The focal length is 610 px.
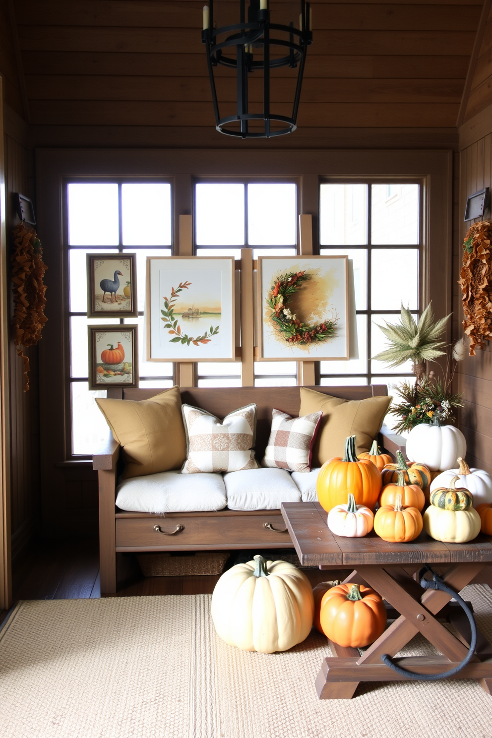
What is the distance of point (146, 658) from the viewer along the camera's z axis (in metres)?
2.39

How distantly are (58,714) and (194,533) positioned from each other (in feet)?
3.59

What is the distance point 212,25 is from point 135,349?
8.00 ft

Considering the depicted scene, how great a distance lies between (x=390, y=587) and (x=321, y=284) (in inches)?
83.3

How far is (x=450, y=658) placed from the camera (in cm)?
220

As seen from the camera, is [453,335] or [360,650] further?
[453,335]

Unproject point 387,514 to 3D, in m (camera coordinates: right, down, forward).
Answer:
(0.49, 0.51, 2.12)

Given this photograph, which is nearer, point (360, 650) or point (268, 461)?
point (360, 650)

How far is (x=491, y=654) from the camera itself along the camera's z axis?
224 cm

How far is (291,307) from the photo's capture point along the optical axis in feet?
12.5

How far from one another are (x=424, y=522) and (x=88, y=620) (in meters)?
1.56

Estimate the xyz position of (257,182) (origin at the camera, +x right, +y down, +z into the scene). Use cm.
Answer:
(7, -120, 392)

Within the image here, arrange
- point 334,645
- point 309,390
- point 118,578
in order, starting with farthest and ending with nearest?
point 309,390 > point 118,578 > point 334,645

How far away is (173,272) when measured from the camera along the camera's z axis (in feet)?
12.3

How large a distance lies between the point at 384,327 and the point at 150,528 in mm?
1865

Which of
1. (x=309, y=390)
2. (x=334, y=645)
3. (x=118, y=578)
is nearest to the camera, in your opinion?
(x=334, y=645)

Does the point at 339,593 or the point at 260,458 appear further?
the point at 260,458

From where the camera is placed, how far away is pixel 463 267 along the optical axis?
135 inches

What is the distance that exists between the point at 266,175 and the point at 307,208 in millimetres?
330

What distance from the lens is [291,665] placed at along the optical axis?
2.35 m

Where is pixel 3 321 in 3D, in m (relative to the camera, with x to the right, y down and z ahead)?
(-1.10, -0.22, 2.76)

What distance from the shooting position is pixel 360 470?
2.26m

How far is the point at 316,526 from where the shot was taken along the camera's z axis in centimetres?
229
